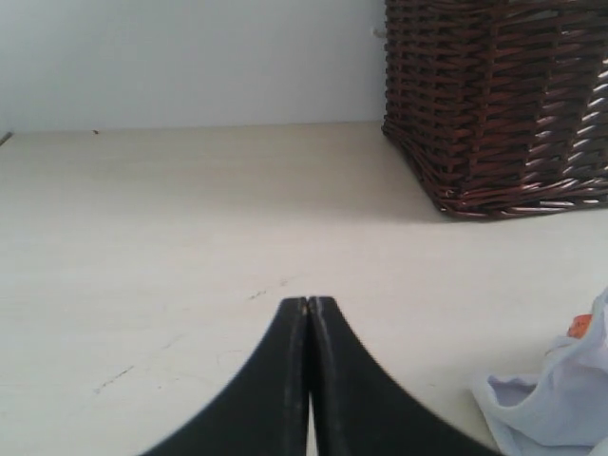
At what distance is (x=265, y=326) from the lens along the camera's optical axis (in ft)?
1.17

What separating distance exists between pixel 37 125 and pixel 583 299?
2.258 ft

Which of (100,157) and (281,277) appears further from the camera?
(100,157)

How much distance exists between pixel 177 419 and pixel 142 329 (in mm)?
86

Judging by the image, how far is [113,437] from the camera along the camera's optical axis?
285 millimetres

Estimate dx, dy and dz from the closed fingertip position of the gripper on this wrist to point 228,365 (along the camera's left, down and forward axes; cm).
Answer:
(5.3, 7.8, 20.8)

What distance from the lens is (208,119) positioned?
2.206 ft

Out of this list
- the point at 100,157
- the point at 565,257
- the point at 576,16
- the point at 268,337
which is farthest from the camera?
the point at 100,157

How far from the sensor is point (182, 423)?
0.29 metres

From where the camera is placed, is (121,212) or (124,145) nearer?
(121,212)

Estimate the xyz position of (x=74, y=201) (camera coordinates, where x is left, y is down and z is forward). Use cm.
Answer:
(24.7, -0.6, 51.2)

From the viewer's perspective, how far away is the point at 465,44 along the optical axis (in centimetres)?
38.6

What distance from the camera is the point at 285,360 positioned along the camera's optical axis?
0.280 ft

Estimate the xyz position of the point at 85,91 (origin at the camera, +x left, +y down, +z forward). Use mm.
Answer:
(295, -157, 641)

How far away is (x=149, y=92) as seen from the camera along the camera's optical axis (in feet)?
2.12

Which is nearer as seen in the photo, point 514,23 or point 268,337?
point 268,337

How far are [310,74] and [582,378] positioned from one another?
49.8cm

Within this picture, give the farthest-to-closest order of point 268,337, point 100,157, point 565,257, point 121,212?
point 100,157 > point 121,212 > point 565,257 > point 268,337

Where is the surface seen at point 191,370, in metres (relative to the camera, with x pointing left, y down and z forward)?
(0.077, 0.113, 0.325)

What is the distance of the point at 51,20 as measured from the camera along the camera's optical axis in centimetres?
58.9

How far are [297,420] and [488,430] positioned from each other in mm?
266

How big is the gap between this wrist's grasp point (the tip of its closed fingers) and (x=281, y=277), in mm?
286

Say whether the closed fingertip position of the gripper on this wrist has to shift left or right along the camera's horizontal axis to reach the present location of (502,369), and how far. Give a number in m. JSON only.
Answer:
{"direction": "right", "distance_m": 0.134}

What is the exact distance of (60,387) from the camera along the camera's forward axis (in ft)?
1.03

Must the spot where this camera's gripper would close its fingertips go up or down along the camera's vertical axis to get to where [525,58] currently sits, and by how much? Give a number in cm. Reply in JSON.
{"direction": "up", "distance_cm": 15.1}

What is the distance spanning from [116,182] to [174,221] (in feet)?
0.39

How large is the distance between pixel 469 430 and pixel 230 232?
0.883ft
